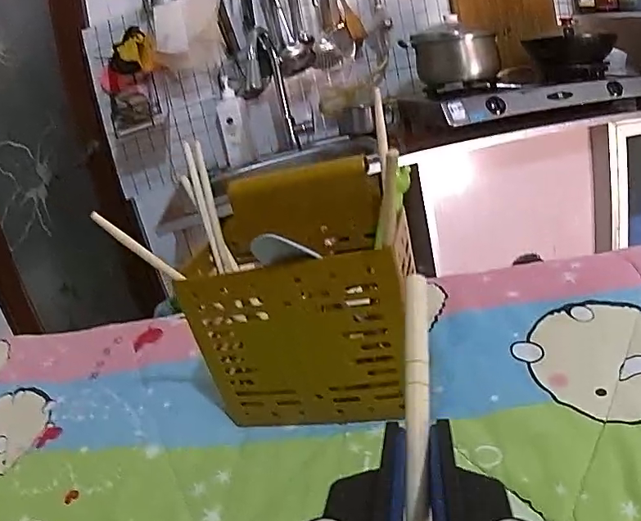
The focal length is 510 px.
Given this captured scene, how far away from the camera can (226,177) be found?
140.9cm

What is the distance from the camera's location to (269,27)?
1432 millimetres

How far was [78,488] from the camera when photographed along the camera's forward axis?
338mm

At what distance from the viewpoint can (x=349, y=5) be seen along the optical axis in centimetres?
148.3

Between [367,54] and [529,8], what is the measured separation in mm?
650

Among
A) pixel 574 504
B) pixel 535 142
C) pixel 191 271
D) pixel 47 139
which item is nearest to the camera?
pixel 574 504

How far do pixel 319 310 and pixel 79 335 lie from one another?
44.3 centimetres

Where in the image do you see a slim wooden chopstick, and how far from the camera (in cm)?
[418,421], 11.7 cm

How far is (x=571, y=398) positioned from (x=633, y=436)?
0.05 metres

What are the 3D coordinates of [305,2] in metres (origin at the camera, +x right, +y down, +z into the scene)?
(-0.076, -0.811, 1.452)

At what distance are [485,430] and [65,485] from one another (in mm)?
330

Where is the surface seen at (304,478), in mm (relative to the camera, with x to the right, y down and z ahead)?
(-14, 137, 299)

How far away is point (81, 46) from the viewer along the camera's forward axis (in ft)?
4.62

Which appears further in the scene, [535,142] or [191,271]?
[535,142]

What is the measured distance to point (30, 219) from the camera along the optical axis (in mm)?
1567

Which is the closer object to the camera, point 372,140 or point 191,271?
point 191,271

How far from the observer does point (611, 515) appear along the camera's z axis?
20.2cm

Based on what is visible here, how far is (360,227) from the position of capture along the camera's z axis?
36.2 centimetres
